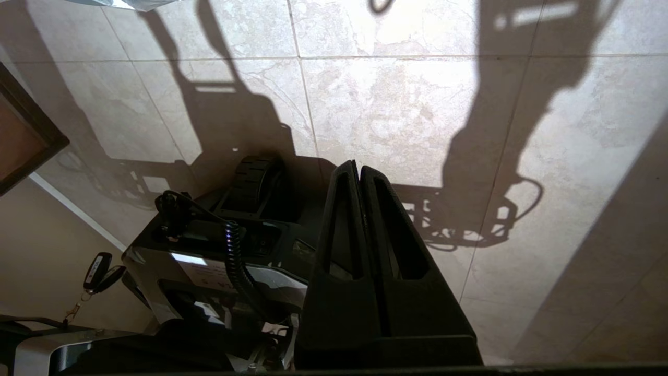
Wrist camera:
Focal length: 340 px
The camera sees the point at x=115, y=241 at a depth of 1.088 metres.
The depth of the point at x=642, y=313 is 0.711 metres.
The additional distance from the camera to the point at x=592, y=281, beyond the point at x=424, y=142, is 0.137 metres.
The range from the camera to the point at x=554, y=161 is 0.506 metres.
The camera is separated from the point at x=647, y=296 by 0.669 metres.
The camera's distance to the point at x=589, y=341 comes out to 0.839 metres.
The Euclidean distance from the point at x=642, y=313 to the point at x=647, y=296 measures 0.070 metres.
